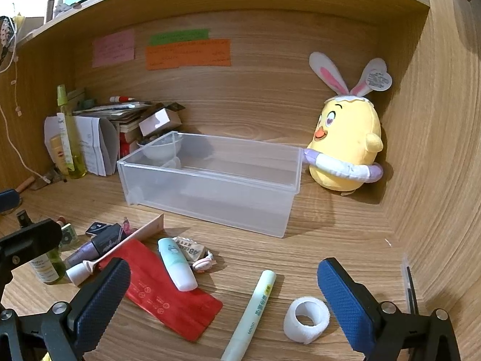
Question: How far from the pale green stick at <254, 316> is the mint bottle at <178, 265>? A rough figure will do. Say it as you would aloud.
Answer: three inches

Question: Next: the white tape roll at <306, 316> or the yellow plush chick at <346, 146>, which is closer to the camera?
Answer: the white tape roll

